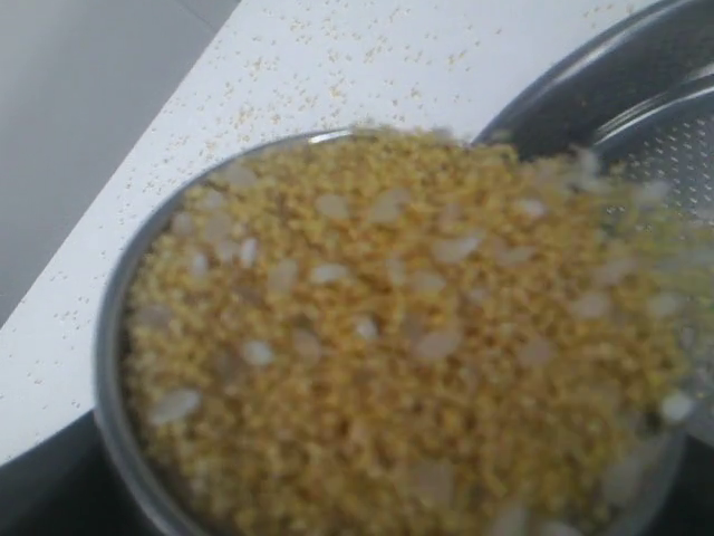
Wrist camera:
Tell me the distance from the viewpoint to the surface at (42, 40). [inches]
27.5 inches
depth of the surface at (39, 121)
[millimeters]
740 millimeters
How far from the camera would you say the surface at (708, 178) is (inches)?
6.6 inches
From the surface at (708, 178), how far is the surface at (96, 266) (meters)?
0.315 meters
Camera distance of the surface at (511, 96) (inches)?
8.6 inches
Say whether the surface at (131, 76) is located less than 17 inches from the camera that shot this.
no
